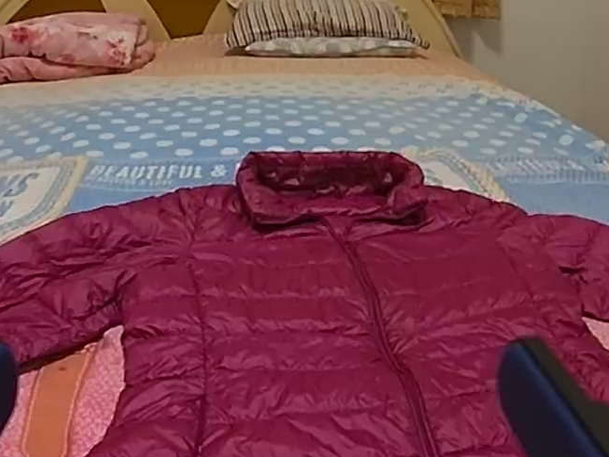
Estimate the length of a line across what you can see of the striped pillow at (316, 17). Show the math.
Real span ≈ 51.7 cm
Edge pixels: (234, 19), (406, 16)
Span in the image = sqrt((406 - 234)^2 + (19 - 16)^2) = 172 px
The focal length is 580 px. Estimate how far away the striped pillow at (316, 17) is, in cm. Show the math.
Distance = focal length * real span / span in the image = 580 * 51.7 / 172 = 174.3 cm
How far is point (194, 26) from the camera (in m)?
1.863
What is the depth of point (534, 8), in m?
1.897
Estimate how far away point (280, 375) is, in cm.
38.3
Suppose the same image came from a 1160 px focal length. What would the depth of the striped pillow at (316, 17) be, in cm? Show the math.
Distance = focal length * real span / span in the image = 1160 * 51.7 / 172 = 348.7 cm
